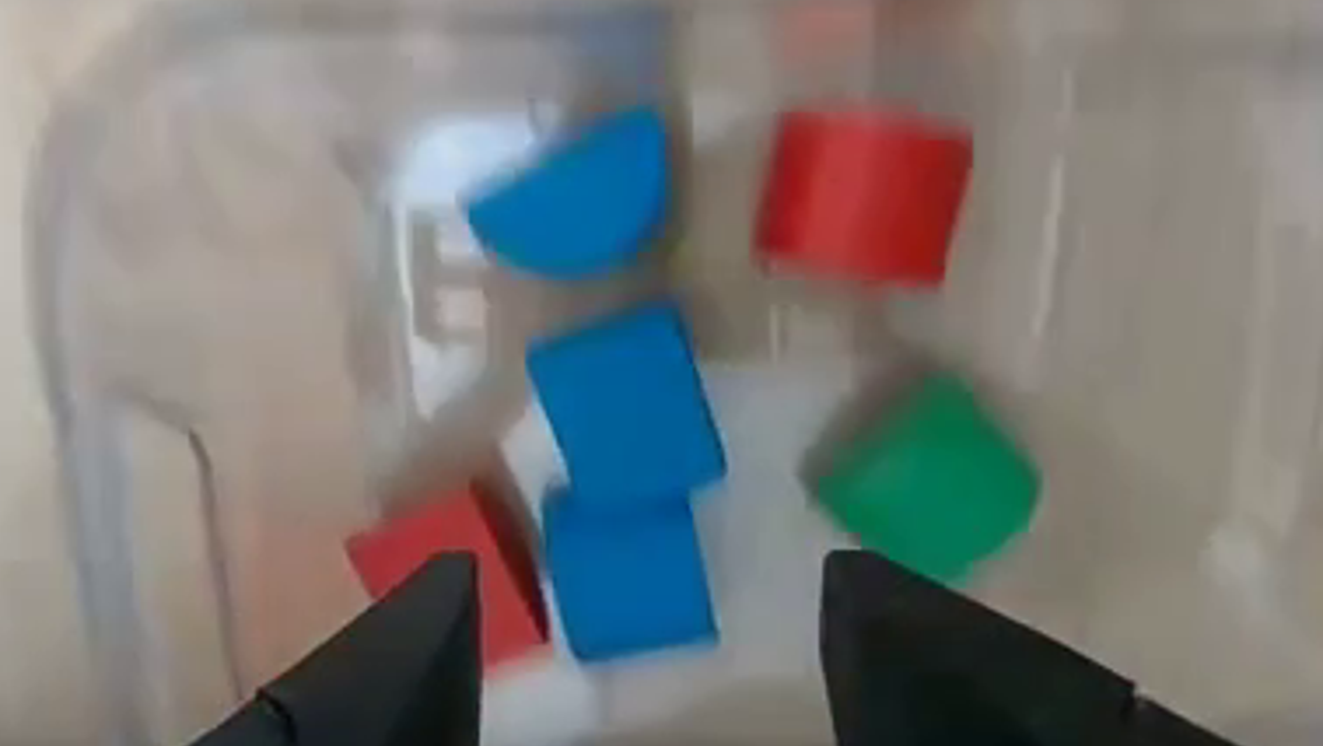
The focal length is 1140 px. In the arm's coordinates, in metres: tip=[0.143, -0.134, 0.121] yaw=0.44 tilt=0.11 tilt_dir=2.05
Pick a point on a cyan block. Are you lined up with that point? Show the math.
Cyan block: pixel (614, 373)
Where the gripper would land: (593, 388)
Error right in the image ~ 0.004 m
Error up in the image ~ 0.004 m
Image right, in the arm's axes = (cos(yaw), sin(yaw)) = (cos(0.44), sin(0.44)) = (0.905, 0.426)
Image up, in the arm's axes = (-sin(yaw), cos(yaw)) = (-0.426, 0.905)
Move = error right * image right + error up * image up = 0.004 * (0.905, 0.426) + 0.004 * (-0.426, 0.905) = (0.002, 0.005) m
New position = tip + move = (0.143, -0.134) + (0.002, 0.005) = (0.145, -0.129) m
Length of the move = sqrt(0.002**2 + 0.005**2) = 0.005 m
Lined up (within 0.02 m)? 0.005 < 0.02, so yes
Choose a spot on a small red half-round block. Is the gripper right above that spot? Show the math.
Small red half-round block: pixel (460, 523)
Where the gripper would land: (593, 388)
Error right in the image ~ -0.026 m
Error up in the image ~ -0.027 m
Image right, in the arm's axes = (cos(yaw), sin(yaw)) = (cos(0.44), sin(0.44)) = (0.905, 0.426)
Image up, in the arm's axes = (-sin(yaw), cos(yaw)) = (-0.426, 0.905)
Move = error right * image right + error up * image up = -0.026 * (0.905, 0.426) + (-0.027) * (-0.426, 0.905) = (-0.012, -0.036) m
New position = tip + move = (0.143, -0.134) + (-0.012, -0.036) = (0.131, -0.170) m
Length of the move = sqrt((-0.012)**2 + (-0.036)**2) = 0.038 m
Lined up (within 0.02 m)? 0.038 >= 0.02, so no
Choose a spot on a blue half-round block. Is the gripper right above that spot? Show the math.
Blue half-round block: pixel (568, 215)
Where the gripper would land: (593, 388)
Error right in the image ~ -0.004 m
Error up in the image ~ 0.033 m
Image right, in the arm's axes = (cos(yaw), sin(yaw)) = (cos(0.44), sin(0.44)) = (0.905, 0.426)
Image up, in the arm's axes = (-sin(yaw), cos(yaw)) = (-0.426, 0.905)
Move = error right * image right + error up * image up = -0.004 * (0.905, 0.426) + 0.033 * (-0.426, 0.905) = (-0.018, 0.028) m
New position = tip + move = (0.143, -0.134) + (-0.018, 0.028) = (0.125, -0.106) m
Length of the move = sqrt((-0.018)**2 + 0.028**2) = 0.033 m
Lined up (within 0.02 m)? 0.033 >= 0.02, so no
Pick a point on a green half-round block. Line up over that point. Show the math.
Green half-round block: pixel (925, 488)
Where the gripper would land: (593, 388)
Error right in the image ~ 0.064 m
Error up in the image ~ -0.019 m
Image right, in the arm's axes = (cos(yaw), sin(yaw)) = (cos(0.44), sin(0.44)) = (0.905, 0.426)
Image up, in the arm's axes = (-sin(yaw), cos(yaw)) = (-0.426, 0.905)
Move = error right * image right + error up * image up = 0.064 * (0.905, 0.426) + (-0.019) * (-0.426, 0.905) = (0.066, 0.010) m
New position = tip + move = (0.143, -0.134) + (0.066, 0.010) = (0.209, -0.124) m
Length of the move = sqrt(0.066**2 + 0.010**2) = 0.067 m
Lined up before moving (within 0.02 m)? 0.067 >= 0.02, so no
